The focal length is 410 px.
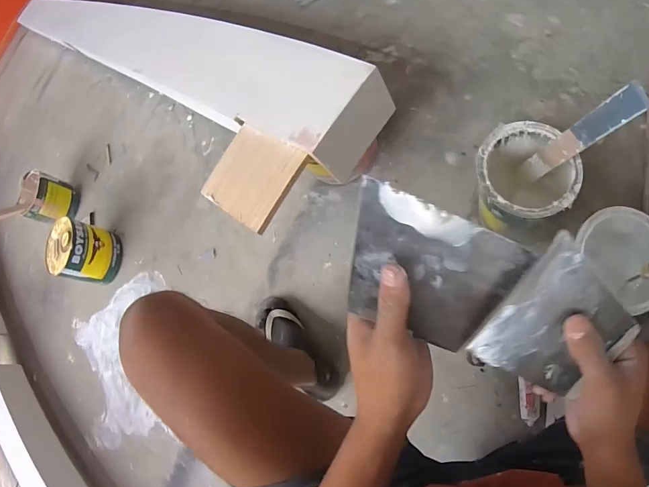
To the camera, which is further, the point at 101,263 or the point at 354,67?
the point at 101,263

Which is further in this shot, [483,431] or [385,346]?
[483,431]

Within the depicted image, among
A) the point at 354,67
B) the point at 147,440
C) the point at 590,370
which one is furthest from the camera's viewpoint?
the point at 147,440

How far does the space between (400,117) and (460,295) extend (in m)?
0.683

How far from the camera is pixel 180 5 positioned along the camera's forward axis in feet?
4.680

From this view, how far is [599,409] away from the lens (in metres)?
0.236

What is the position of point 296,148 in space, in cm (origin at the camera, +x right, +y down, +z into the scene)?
(-5.0, -15.8, 67.7)

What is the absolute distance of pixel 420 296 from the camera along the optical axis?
295 millimetres

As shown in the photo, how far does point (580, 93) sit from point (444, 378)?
0.678m

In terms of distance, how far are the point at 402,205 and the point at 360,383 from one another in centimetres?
13.8

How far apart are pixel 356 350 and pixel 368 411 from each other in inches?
1.92

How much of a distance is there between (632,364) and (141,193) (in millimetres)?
1237

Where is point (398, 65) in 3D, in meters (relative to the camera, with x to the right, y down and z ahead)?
(0.159, -0.431, 0.916)

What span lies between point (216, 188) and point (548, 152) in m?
0.575

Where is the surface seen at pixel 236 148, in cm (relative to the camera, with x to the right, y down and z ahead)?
(-16.8, -17.5, 74.2)

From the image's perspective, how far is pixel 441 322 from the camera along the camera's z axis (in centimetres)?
29.7

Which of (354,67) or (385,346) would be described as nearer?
(385,346)

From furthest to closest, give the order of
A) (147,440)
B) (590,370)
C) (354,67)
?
(147,440)
(354,67)
(590,370)

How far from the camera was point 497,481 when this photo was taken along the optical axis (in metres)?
0.345

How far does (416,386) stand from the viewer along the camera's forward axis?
0.296m

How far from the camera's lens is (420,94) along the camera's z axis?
0.881 metres

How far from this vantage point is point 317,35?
1.043m

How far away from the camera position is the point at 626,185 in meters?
0.652
